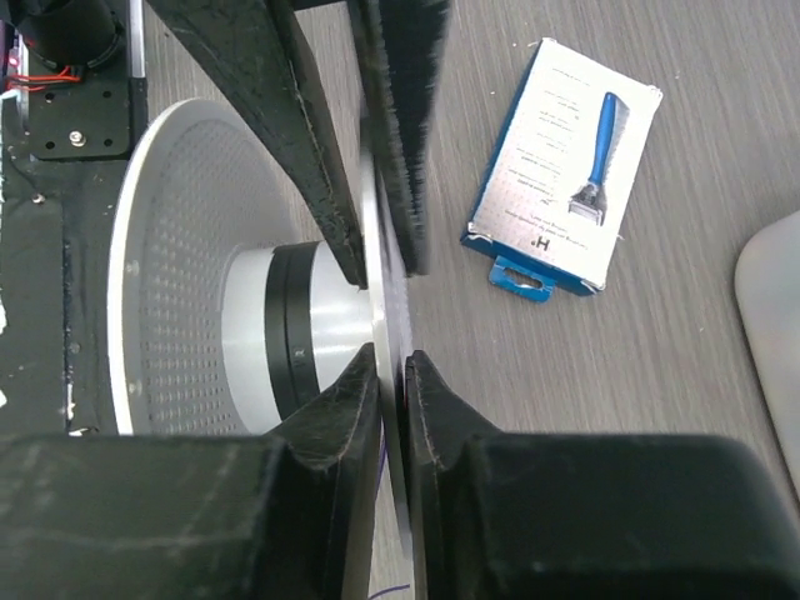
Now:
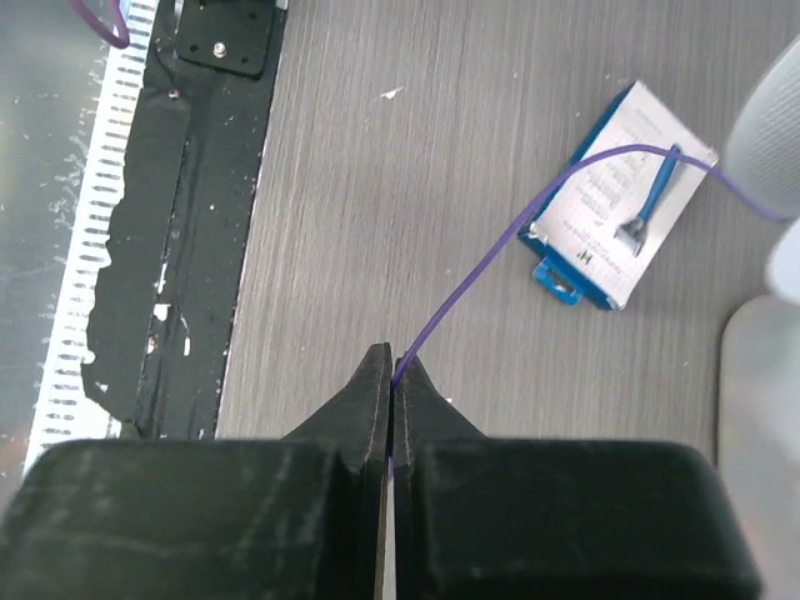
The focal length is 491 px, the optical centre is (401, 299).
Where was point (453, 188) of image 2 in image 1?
hidden
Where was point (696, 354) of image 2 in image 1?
[711, 314]
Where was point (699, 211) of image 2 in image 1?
[662, 156]
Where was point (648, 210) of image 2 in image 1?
[599, 171]
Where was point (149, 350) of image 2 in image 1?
hidden
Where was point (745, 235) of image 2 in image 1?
[724, 167]
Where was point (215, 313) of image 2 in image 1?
hidden
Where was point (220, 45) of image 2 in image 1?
[76, 134]
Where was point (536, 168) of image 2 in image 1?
[462, 162]
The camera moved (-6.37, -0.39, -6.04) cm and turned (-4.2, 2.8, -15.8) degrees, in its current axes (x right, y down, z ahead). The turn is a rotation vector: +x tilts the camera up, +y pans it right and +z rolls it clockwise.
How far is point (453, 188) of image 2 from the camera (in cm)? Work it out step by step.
In image 1: hidden, so can't triangulate
Estimated depth ≈ 44.5 cm
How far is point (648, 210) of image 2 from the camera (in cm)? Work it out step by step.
In image 1: (599, 171)
Lens distortion: small
Without the rotation = (599, 171) rotated by (4.2, -2.8, 15.8) degrees = (607, 191)
Parallax in x = 607 - 648 = -41 px
Pixels from centre = 607 - 401 = 206 px
Depth = (focal length × move right - pixels from centre × move ahead) / parallax = (491 × (-6.37) - 206 × (-6.04)) / (-41) = (-3127.67 - (-1244.24)) / (-41) = -1883.43 / (-41) = 45.9 cm
